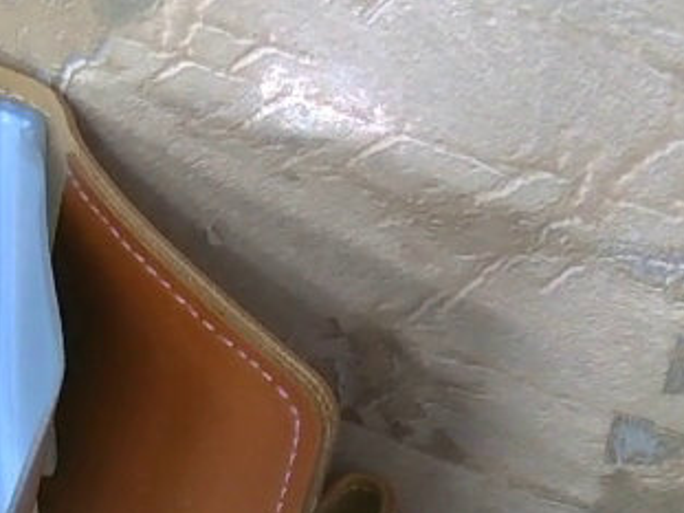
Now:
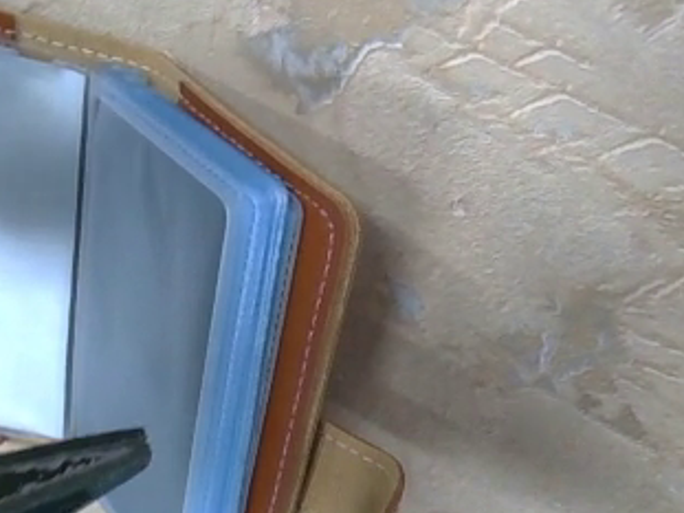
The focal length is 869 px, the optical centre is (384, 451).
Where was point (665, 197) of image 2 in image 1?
[427, 200]
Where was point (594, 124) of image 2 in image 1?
[333, 127]
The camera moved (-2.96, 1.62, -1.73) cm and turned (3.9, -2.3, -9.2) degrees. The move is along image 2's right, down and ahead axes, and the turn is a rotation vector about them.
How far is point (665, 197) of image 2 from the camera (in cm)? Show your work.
Match in image 1: (427, 200)
Lens distortion: small
Corrected for the turn = (427, 200) rotated by (-3.9, 2.3, 9.2) degrees = (495, 275)
Disparity in x = 495 - 665 = -170 px
Pixels from centre = 495 - 384 = 111 px
Depth = (focal length * move right - pixels from centre * move ahead) / disparity = (869 * (-2.96) - 111 * (-1.73)) / (-170) = (-2572.24 - (-192.03)) / (-170) = -2380.21 / (-170) = 14.0 cm
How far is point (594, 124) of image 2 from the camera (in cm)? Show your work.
Match in image 1: (333, 127)
Lens distortion: small
Corrected for the turn = (333, 127) rotated by (-3.9, 2.3, 9.2) degrees = (415, 192)
Disparity in x = 415 - 594 = -179 px
Pixels from centre = 415 - 384 = 31 px
Depth = (focal length * move right - pixels from centre * move ahead) / disparity = (869 * (-2.96) - 31 * (-1.73)) / (-179) = (-2572.24 - (-53.63)) / (-179) = -2518.61 / (-179) = 14.1 cm
